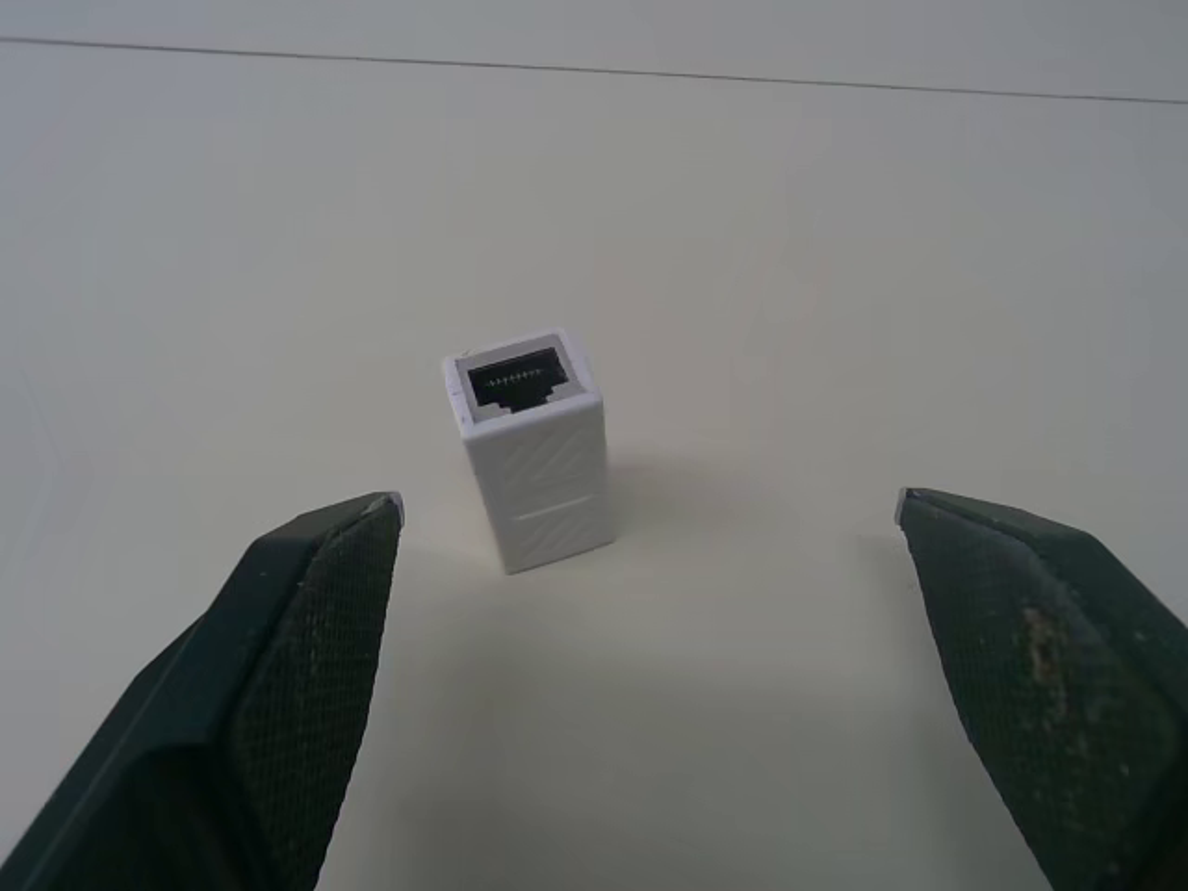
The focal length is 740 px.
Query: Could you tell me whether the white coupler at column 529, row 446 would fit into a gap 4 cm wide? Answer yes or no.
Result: Yes
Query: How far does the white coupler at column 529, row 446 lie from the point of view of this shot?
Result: Roughly 101 mm
